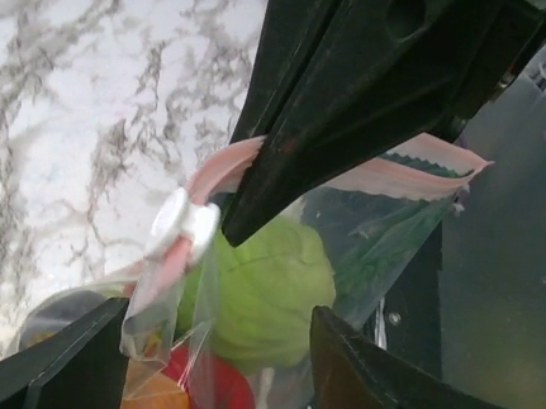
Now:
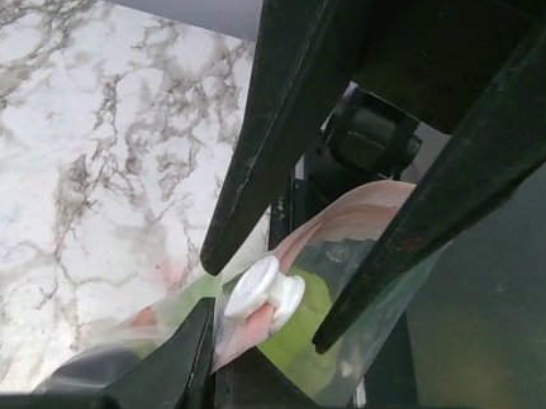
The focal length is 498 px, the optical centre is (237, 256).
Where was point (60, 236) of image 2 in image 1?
[94, 197]
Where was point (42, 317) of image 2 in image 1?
[70, 273]
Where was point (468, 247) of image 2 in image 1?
[515, 235]
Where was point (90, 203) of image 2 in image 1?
[126, 166]
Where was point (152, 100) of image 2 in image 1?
[196, 68]
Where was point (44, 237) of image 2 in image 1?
[79, 197]
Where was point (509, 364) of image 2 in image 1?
out of view
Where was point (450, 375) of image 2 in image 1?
[480, 366]
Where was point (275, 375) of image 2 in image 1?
on the gripper
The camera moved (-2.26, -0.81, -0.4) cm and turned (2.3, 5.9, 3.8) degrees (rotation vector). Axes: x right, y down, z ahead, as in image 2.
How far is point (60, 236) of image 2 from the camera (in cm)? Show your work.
Match in image 1: (94, 197)
Lens distortion: small
Corrected for the turn = (94, 197) rotated by (-2.3, -5.9, -3.8) degrees = (34, 227)
Disparity in x = 34 - 60 = -26 px
Pixels from centre = 34 - 237 = -203 px
Depth = (focal length · move right - pixels from centre · move ahead) / disparity = (498 · (-2.26) - (-203) · (-0.4)) / (-26) = (-1125.48 - 81.2) / (-26) = -1206.68 / (-26) = 46.4 cm
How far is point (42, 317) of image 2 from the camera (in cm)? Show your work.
Match in image 1: (70, 273)
Lens distortion: small
Corrected for the turn = (70, 273) rotated by (-2.3, -5.9, -3.8) degrees = (12, 307)
Disparity in x = 12 - 42 = -30 px
Pixels from centre = 12 - 237 = -225 px
Depth = (focal length · move right - pixels from centre · move ahead) / disparity = (498 · (-2.26) - (-225) · (-0.4)) / (-30) = (-1125.48 - 90) / (-30) = -1215.48 / (-30) = 40.5 cm
